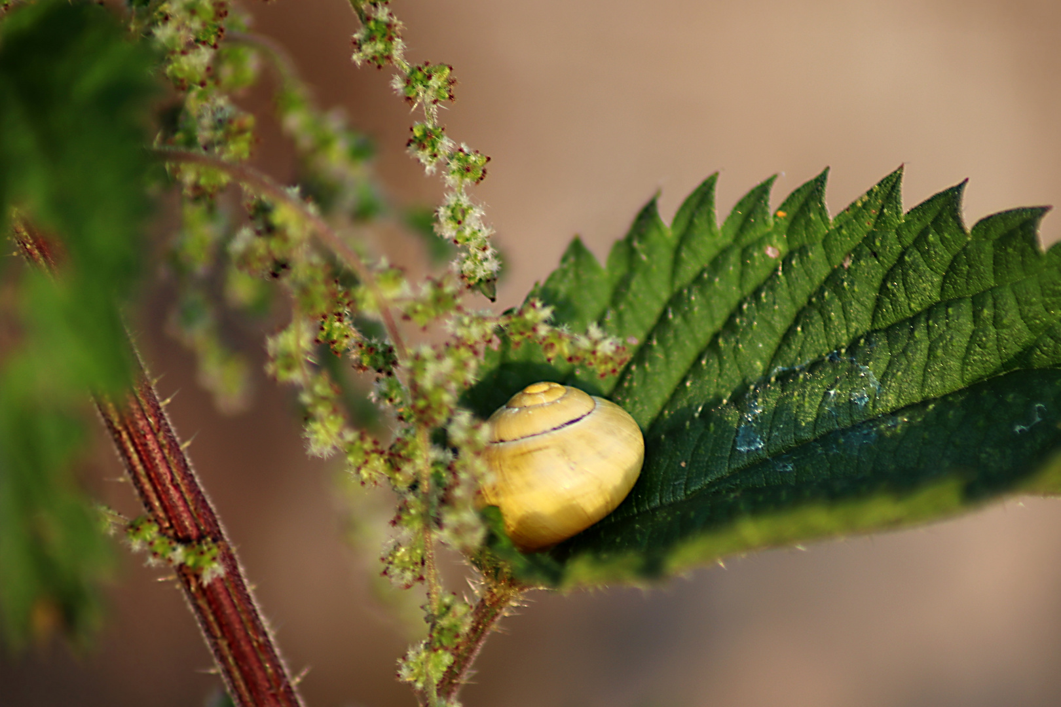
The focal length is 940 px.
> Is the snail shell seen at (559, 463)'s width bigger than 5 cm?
nope
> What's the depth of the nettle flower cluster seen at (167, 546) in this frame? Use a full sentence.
Relative to the camera, the nettle flower cluster seen at (167, 546) sits at a depth of 9.9 cm.
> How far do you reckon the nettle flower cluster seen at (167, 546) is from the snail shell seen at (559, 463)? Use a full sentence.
The real-world distance between the nettle flower cluster seen at (167, 546) and the snail shell seen at (559, 463) is approximately 4.4 cm.
